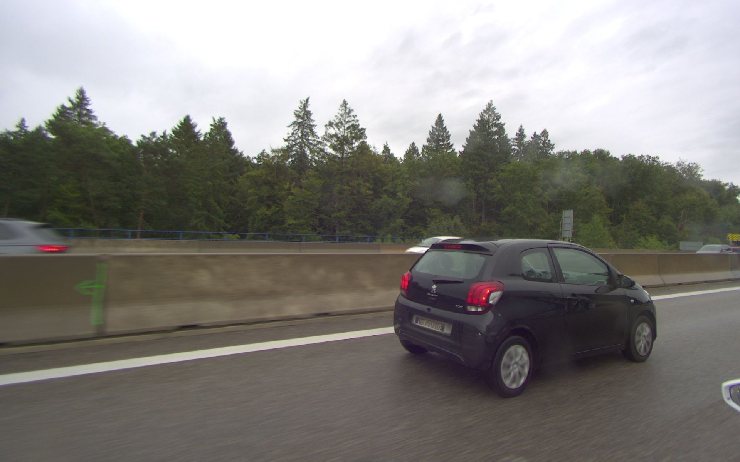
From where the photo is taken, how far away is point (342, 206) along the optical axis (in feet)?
186

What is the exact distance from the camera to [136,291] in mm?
5112

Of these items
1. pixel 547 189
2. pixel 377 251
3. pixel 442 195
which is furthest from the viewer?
pixel 547 189

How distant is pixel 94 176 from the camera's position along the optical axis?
34424 millimetres

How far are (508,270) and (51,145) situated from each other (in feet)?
152

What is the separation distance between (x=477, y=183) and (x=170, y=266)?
244 ft

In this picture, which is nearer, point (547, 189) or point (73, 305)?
point (73, 305)

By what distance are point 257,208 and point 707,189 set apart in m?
62.0

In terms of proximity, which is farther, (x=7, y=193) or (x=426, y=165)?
(x=426, y=165)

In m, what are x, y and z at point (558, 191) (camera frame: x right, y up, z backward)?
(38.83, 8.53, -79.31)

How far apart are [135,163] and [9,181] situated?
12.2 m

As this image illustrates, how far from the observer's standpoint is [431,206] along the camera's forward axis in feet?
226

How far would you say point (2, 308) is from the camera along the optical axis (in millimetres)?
4410

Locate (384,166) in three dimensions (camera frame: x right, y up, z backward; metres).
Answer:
(2.03, 11.29, -66.30)

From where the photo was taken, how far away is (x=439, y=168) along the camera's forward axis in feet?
220

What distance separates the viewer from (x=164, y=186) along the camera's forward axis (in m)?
38.2

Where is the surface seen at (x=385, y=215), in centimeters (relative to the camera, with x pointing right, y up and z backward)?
(204, 295, -6330)

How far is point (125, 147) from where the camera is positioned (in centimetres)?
3926

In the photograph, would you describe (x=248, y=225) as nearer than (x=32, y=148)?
No

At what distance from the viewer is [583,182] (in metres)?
76.4

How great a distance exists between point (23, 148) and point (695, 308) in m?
43.8

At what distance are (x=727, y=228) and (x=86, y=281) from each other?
2658 inches

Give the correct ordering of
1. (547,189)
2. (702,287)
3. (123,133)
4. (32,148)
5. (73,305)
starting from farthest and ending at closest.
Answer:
(547,189)
(123,133)
(32,148)
(702,287)
(73,305)
